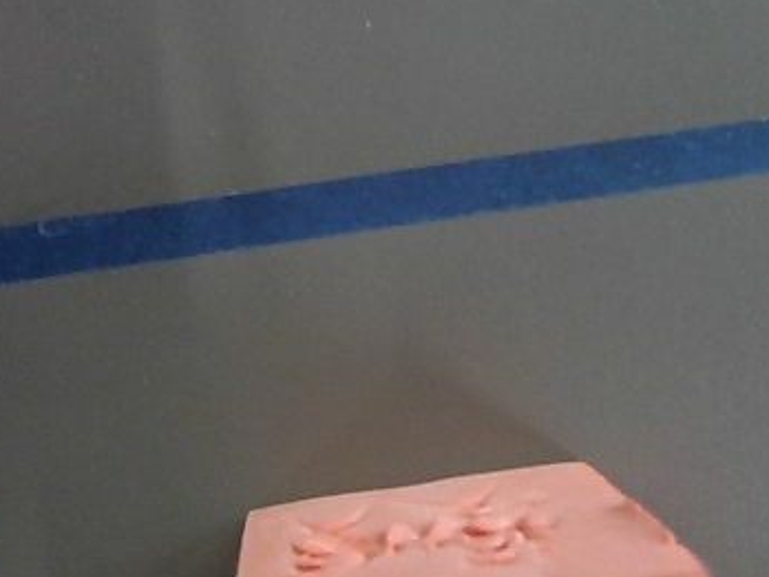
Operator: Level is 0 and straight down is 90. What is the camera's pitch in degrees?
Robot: 83°
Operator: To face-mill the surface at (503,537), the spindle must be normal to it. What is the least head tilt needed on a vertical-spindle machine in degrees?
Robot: 88°
